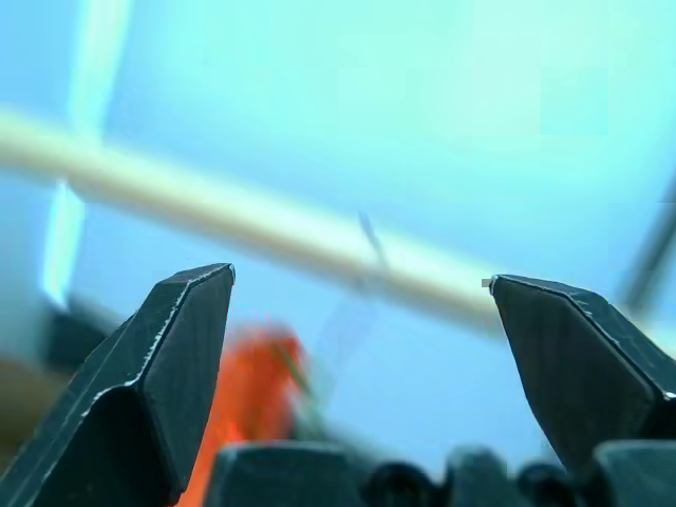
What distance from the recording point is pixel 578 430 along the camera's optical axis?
7.3 centimetres

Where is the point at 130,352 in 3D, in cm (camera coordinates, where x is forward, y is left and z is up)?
(6.3, 3.1, -1.5)

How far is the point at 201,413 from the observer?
0.08 m

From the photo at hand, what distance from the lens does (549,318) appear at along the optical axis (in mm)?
81

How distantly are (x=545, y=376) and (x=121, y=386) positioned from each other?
0.251 ft

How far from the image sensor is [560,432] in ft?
0.26

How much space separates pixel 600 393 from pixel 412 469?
0.112 feet

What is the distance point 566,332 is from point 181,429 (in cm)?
7.0

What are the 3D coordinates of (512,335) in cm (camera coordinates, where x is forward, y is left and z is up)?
(9.7, -4.2, -1.9)

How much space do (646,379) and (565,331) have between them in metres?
0.02

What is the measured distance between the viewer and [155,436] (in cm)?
6.2

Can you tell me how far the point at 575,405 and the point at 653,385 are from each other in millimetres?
17

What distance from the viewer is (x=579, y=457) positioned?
0.236ft

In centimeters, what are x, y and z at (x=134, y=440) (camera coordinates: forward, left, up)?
(6.0, 2.9, -2.8)

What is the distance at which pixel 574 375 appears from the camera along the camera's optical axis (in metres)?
0.07

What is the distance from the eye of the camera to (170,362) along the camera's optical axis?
0.07m

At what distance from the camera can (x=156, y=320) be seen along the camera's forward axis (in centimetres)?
6.9

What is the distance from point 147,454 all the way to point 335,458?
29 millimetres
